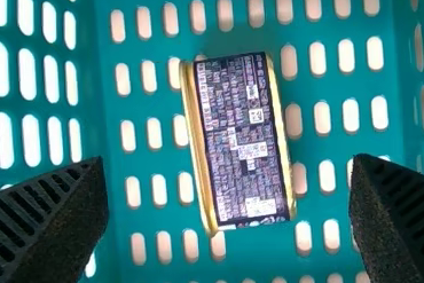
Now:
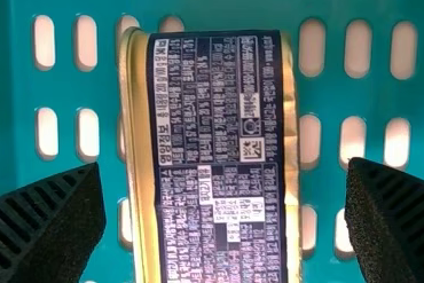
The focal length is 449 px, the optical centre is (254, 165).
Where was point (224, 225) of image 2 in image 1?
[245, 160]
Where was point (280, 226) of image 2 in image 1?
[277, 157]
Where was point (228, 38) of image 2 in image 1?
[236, 58]
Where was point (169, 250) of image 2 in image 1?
[215, 178]
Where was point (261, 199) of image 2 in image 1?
[264, 143]
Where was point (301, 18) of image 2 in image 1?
[280, 45]
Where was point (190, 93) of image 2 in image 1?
[219, 89]
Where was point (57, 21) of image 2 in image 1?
[130, 65]
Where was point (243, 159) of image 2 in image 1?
[252, 122]
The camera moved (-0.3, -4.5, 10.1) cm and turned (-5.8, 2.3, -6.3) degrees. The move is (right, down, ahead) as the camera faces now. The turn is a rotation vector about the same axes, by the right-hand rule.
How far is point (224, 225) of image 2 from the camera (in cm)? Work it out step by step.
Same point in image 1: (245, 160)
Lens distortion: small
Without the rotation = (245, 160) rotated by (5.8, -2.3, 6.3) degrees = (230, 112)
Disparity in y = 112 - 225 = -113 px
Pixels from centre = 112 - 165 = -53 px
Depth = (focal length * move down - pixels from centre * move ahead) / disparity = (449 * (-4.5) - (-53) * 10.1) / (-113) = (-2020.5 - (-535.3)) / (-113) = -1485.2 / (-113) = 13.1 cm
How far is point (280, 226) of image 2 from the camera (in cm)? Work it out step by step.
Same point in image 1: (277, 157)
Lens distortion: small
Without the rotation = (277, 157) rotated by (5.8, -2.3, 6.3) degrees = (262, 113)
Disparity in y = 113 - 226 = -113 px
Pixels from centre = 113 - 165 = -52 px
Depth = (focal length * move down - pixels from centre * move ahead) / disparity = (449 * (-4.5) - (-52) * 10.1) / (-113) = (-2020.5 - (-525.2)) / (-113) = -1495.3 / (-113) = 13.2 cm
